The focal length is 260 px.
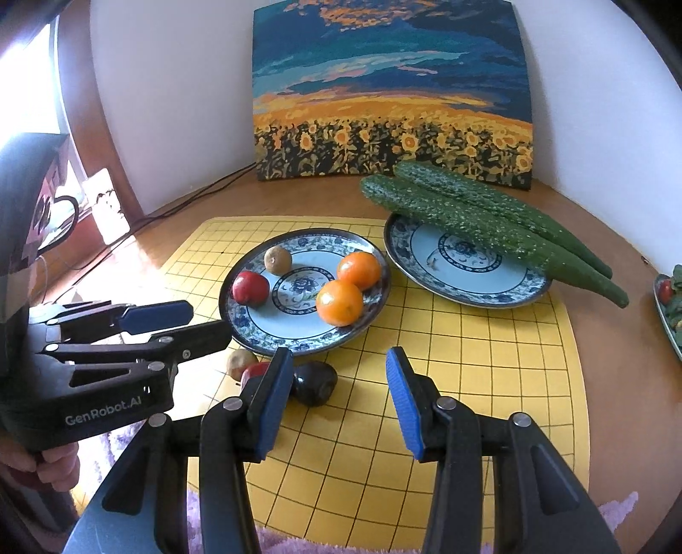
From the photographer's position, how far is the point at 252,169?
501mm

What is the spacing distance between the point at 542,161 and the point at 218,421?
56.3cm

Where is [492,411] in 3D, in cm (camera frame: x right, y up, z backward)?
(9.6, -8.0, -13.4)

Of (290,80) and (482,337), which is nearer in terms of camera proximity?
(482,337)

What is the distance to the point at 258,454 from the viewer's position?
0.061m

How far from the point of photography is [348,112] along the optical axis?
1.168 feet

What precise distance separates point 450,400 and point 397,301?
0.135m

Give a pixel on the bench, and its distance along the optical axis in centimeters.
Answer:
(299, 196), 37.3 centimeters

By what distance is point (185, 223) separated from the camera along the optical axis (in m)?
0.378

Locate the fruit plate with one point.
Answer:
[256, 337]

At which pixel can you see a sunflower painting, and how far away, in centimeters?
(392, 94), 32.6 centimeters

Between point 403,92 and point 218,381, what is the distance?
44.6cm

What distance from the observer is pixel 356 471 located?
0.401ft

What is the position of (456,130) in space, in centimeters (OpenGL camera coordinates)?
(18.0, 24.5, -32.9)

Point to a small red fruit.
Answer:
(255, 369)

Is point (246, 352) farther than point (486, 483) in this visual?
Yes

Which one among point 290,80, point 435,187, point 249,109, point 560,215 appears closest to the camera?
point 435,187

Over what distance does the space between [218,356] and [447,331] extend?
0.587 ft

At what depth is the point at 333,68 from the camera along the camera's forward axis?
1.054 feet

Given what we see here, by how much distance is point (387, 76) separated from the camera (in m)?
0.313

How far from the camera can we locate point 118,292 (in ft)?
0.892

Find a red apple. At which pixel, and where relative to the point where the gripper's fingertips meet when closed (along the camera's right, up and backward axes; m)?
[250,289], offset (-0.073, 0.035, -0.069)

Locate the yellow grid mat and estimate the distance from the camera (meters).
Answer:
(469, 384), 0.151 meters
